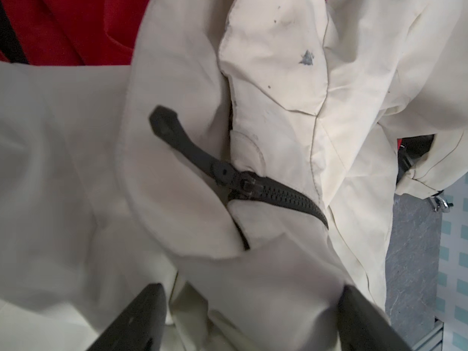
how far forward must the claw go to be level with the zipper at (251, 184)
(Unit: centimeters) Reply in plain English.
In the pointing direction, the distance still to close between the jaws and the zipper at (251, 184) is 3.3 cm.
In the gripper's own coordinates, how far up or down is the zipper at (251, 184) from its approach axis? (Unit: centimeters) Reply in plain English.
The TCP, moving up or down in the end effector's frame to center on the zipper at (251, 184), needs to go 2.7 cm up.
